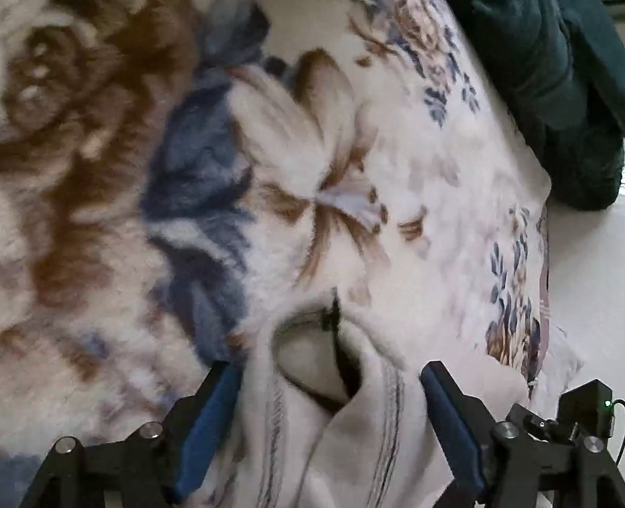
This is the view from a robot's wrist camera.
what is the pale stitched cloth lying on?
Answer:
a soft floral blanket
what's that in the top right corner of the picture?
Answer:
it's a bunched-up piece of dark green fabric.
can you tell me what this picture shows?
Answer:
a gripper with blue pads is at a pale, stitched piece of cloth on a fluffy floral blanket, with some dark green fabric off to the side.
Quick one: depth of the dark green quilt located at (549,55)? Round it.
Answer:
Close to 0.26 metres.
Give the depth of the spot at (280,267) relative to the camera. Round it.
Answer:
0.11 metres, roughly.
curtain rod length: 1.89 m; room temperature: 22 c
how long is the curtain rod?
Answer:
1.89 m
